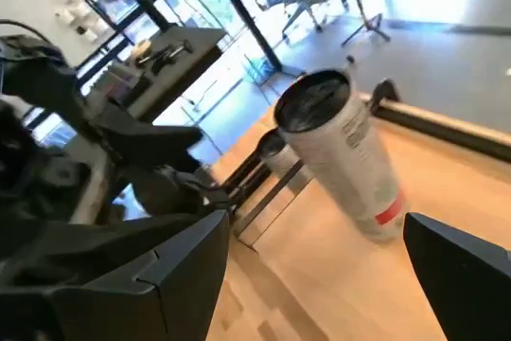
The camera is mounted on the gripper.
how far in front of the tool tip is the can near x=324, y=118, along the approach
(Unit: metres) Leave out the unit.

0.082

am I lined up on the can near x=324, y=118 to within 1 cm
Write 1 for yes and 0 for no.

0

